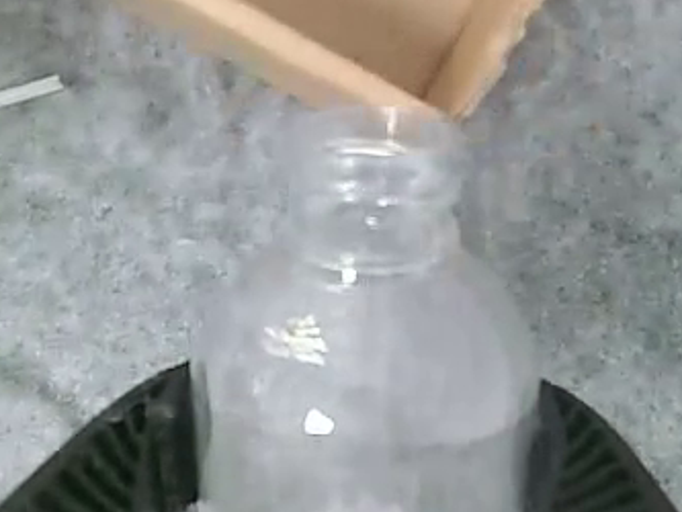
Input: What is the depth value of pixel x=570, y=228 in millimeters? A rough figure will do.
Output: 208mm
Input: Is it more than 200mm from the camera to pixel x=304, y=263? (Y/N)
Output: N
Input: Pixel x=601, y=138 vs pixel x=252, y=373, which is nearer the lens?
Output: pixel x=252, y=373
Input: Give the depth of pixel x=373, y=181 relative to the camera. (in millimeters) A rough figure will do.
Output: 120mm
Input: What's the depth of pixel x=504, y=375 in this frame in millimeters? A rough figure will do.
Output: 123mm
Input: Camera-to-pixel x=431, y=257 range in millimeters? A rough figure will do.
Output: 124mm
